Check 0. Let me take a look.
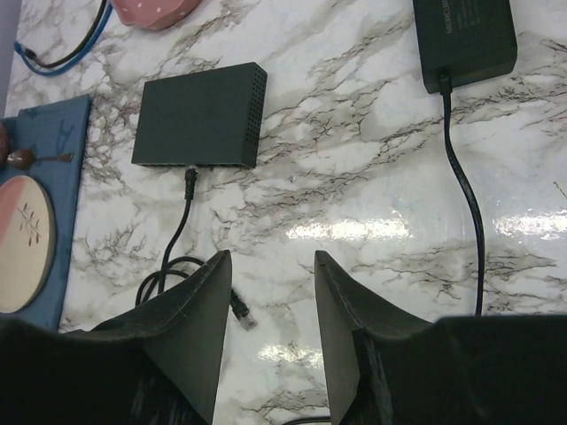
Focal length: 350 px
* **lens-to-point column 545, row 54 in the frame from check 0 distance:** 23.9 cm
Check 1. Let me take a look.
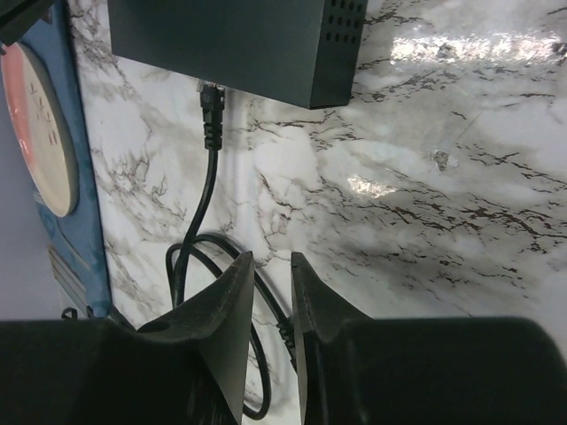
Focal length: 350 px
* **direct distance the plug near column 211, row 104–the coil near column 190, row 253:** 10.6 cm
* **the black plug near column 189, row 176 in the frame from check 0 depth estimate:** 36.3 cm
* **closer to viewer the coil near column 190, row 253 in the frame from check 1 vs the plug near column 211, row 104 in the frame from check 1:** The plug
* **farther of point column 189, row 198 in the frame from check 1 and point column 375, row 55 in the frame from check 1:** Point column 189, row 198 in the frame from check 1
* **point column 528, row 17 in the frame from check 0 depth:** 24.7 cm
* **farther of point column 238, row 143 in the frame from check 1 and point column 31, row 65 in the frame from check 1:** Point column 31, row 65 in the frame from check 1
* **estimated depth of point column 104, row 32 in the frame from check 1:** 26.3 cm
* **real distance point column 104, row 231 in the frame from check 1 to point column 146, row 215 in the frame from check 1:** 12.1 cm
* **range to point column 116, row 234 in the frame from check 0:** 43.5 cm
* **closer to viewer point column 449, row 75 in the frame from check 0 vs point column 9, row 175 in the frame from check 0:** Point column 449, row 75 in the frame from check 0
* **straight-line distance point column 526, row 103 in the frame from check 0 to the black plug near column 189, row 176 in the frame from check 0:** 29.8 cm
